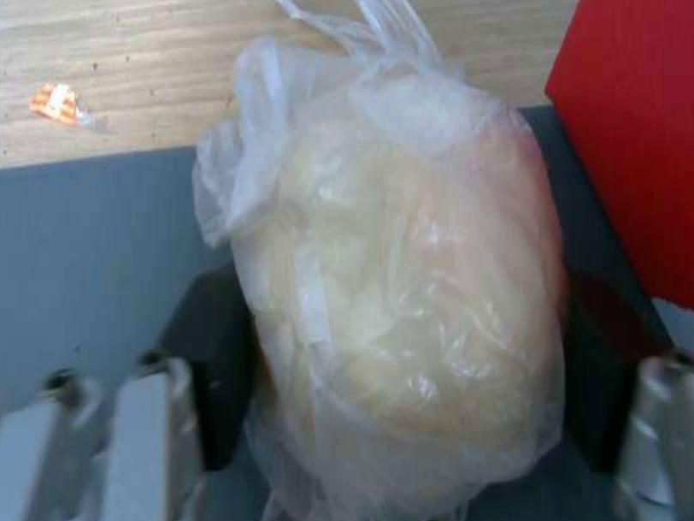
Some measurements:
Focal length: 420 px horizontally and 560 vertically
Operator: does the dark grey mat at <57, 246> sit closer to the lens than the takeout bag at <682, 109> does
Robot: no
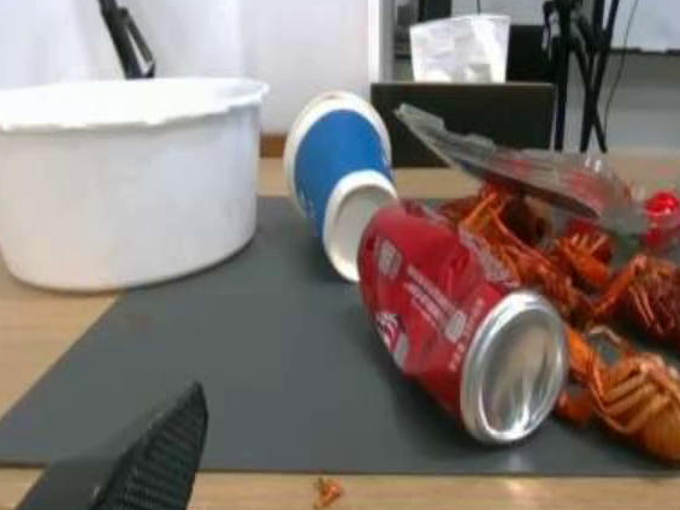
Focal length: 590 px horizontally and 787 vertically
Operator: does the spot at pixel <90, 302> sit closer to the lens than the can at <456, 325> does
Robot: no
